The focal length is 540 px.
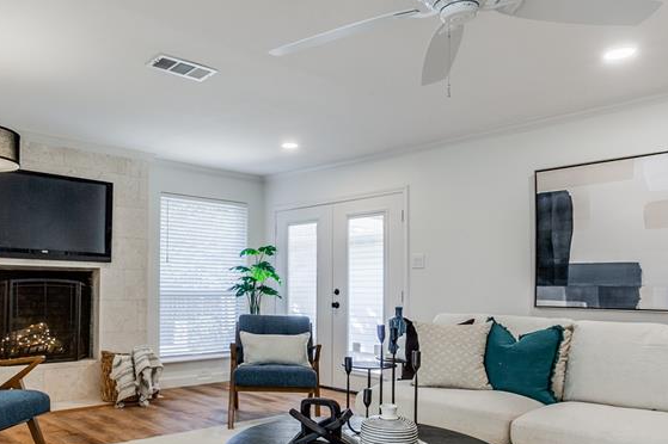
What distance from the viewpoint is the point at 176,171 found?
19.1 feet

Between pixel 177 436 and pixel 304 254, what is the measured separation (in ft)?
9.27

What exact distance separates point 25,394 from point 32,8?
2023 millimetres

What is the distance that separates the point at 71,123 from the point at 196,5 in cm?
235

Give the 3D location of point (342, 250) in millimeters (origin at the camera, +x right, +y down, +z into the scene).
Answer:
(55, 311, 5726)

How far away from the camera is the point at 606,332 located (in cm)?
334

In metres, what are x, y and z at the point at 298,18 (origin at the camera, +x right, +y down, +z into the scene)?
(-0.20, -0.98, 2.82)

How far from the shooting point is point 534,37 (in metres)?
3.14

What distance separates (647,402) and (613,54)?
1.90m

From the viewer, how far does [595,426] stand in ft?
8.55

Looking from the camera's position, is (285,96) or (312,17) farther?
(285,96)

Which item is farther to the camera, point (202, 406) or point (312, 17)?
point (202, 406)

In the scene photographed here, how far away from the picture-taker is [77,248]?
480cm

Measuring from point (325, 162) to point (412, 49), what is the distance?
2.79 meters

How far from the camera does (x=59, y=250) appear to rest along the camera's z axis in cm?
467

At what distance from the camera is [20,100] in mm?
3810

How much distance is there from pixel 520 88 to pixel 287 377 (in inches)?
101

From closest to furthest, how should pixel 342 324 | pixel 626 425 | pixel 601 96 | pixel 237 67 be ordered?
pixel 626 425
pixel 237 67
pixel 601 96
pixel 342 324

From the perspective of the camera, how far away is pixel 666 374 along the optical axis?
304 cm

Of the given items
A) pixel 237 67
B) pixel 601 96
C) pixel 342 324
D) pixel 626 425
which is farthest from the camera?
pixel 342 324

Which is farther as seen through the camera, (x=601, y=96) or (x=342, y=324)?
(x=342, y=324)

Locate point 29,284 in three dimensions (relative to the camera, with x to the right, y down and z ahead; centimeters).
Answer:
(-277, 56, 458)

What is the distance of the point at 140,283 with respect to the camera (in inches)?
206
